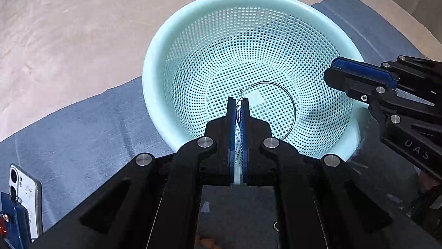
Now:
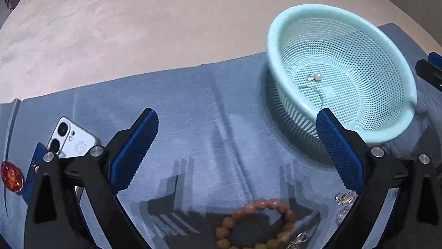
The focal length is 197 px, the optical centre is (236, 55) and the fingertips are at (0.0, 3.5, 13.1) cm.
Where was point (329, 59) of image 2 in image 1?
[256, 54]
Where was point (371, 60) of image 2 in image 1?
[309, 48]
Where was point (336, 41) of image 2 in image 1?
[261, 32]
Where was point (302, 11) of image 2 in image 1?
[206, 4]
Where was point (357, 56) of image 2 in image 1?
[291, 45]
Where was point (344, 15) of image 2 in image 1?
out of view
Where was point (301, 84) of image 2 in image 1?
[217, 94]
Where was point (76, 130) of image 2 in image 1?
[21, 175]
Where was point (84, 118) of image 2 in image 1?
[25, 163]
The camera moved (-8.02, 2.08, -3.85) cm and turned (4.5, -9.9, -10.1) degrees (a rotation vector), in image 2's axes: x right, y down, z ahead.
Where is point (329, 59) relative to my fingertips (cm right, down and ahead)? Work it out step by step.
Match in image 1: (256, 54)
Lens distortion: too large to triangulate
Estimated depth ≈ 29.0 cm
Right of the camera ≈ 14.9 cm
Down from the camera ≈ 0.6 cm
From the fingertips = (right, down, depth) - fingertips = (14.9, 0.6, 29.0) - (0.0, 3.5, 13.1) = (14.9, -2.9, 15.9) cm
Between the fingers? no
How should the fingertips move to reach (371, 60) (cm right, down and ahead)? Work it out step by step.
Match in image 1: (309, 48)
Lens distortion: too large to triangulate
Estimated depth ≈ 25.3 cm
Right of the camera ≈ 20.9 cm
Down from the camera ≈ 0.8 cm
From the fingertips = (right, down, depth) - fingertips = (20.9, 0.8, 25.3) - (0.0, 3.5, 13.1) = (20.9, -2.7, 12.2) cm
Between the fingers? no
